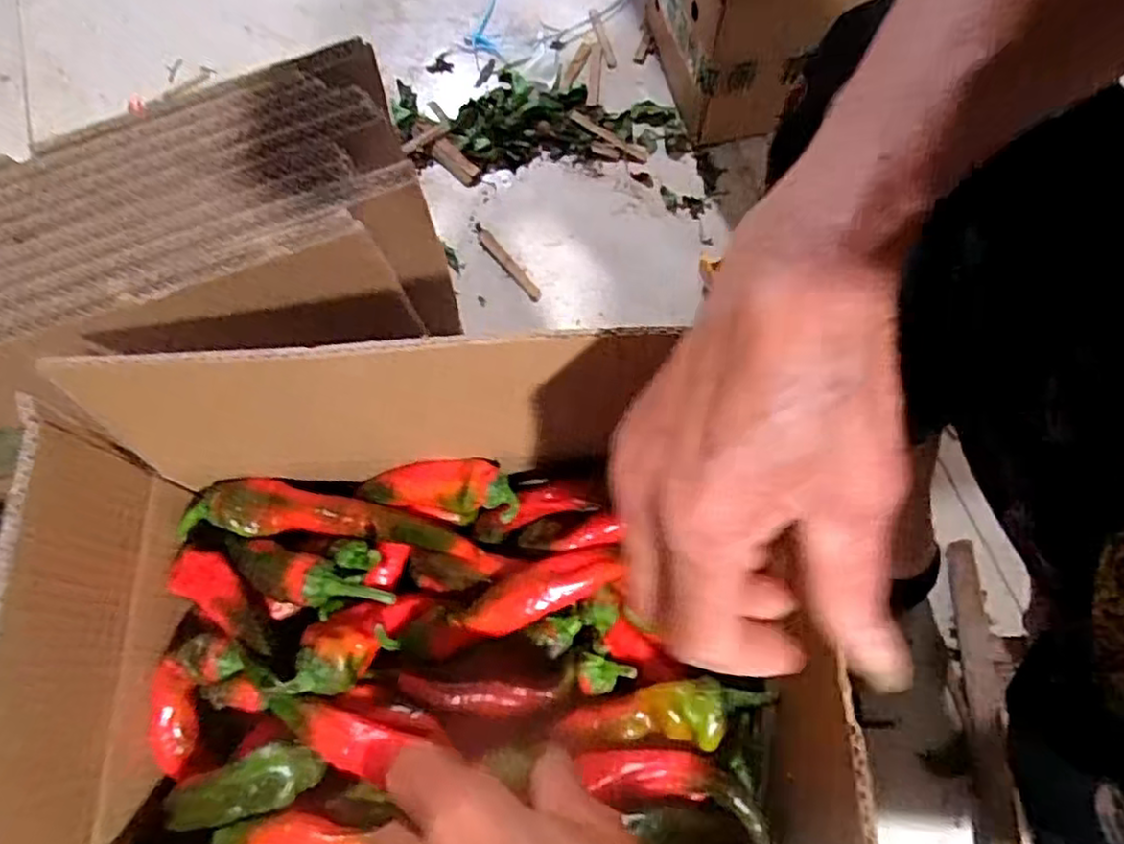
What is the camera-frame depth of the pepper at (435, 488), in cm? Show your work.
Opposite edges: (357, 495), (511, 490)
True size parallel to the image plane ≈ 7.5 cm
Size in the image = √((511 - 357)² + (495 - 490)²) = 154 px
Focal length ≈ 700 px
Distance = focal length × true size / size in the image = 700 × 7.5 / 154 = 34.1 cm
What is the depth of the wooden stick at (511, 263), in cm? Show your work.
Opposite edges: (476, 228), (540, 299)
True size parallel to the image plane ≈ 9.6 cm
Size in the image = √((540 - 476)² + (299 - 228)²) = 96 px
Distance = focal length × true size / size in the image = 700 × 9.6 / 96 = 70.0 cm
